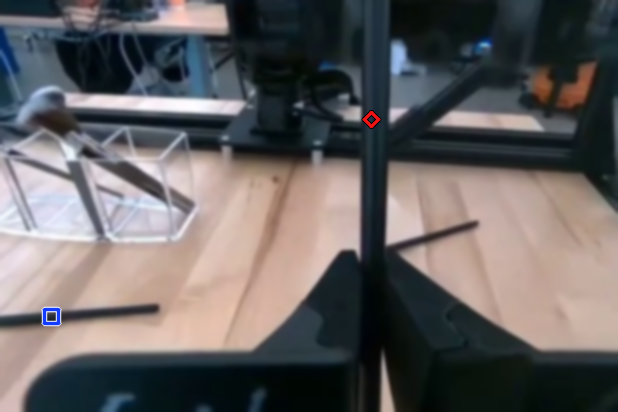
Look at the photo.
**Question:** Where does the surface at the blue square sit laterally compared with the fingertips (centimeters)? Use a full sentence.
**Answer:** Measured left/right from the fingertips, the surface at the blue square sits 20.1 cm to the left.

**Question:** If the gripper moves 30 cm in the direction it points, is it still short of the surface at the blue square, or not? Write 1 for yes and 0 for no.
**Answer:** 0

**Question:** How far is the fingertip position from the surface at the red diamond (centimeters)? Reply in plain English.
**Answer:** Distance from the fingertips to the surface at the red diamond: 4.3 cm.

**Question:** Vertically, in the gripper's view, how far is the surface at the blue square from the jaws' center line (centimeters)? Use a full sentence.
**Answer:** To bring the jaws onto the surface at the blue square vertically in the wrist view, the gripper should travel 11.5 cm down.

